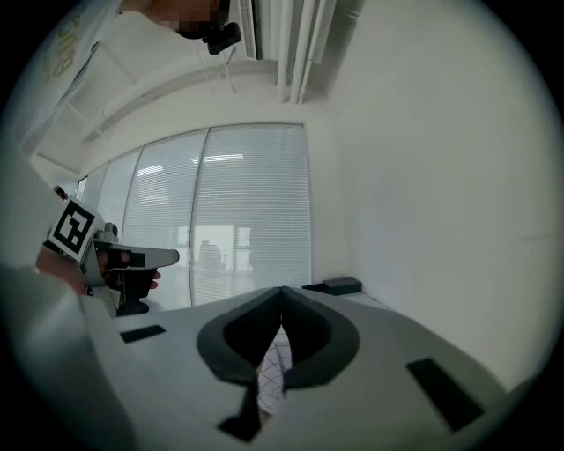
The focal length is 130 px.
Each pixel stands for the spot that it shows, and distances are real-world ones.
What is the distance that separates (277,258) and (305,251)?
237mm

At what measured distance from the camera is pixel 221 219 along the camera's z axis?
1.060 m

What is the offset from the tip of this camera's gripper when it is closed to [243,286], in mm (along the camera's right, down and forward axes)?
(-311, 460, 903)

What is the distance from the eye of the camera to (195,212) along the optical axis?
1051 millimetres

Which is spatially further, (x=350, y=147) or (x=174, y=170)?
(x=174, y=170)

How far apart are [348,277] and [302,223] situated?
56.7 centimetres

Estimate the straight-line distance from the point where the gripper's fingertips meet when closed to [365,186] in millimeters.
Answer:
916

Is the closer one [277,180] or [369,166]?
[369,166]

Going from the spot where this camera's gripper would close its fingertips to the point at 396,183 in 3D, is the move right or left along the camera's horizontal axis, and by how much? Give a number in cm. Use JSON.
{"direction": "right", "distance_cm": 56.2}

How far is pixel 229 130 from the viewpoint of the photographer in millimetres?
1167

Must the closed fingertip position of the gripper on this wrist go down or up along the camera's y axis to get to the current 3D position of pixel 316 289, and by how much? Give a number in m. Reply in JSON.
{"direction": "down", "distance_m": 0.414}

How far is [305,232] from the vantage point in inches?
42.92

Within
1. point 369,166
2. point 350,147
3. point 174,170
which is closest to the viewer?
point 369,166

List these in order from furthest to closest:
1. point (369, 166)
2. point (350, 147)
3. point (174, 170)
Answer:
point (174, 170) → point (350, 147) → point (369, 166)

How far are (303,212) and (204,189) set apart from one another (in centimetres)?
91.1

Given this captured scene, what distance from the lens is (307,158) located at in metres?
1.169

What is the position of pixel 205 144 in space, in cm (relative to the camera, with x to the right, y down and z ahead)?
(-78.5, -81.3, 113.5)

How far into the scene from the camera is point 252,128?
3.881ft

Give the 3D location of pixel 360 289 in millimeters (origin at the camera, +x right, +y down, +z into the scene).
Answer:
(535, 446, 780)

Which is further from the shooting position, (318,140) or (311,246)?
(318,140)

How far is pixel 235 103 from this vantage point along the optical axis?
47.80 inches

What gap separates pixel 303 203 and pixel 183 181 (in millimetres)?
1146

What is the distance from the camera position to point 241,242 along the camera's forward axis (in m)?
1.051

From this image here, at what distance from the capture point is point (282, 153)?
1162mm

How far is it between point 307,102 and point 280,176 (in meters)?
1.095

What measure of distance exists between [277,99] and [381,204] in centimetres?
161.2

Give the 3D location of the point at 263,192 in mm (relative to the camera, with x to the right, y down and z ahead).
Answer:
(-166, -271, 1108)
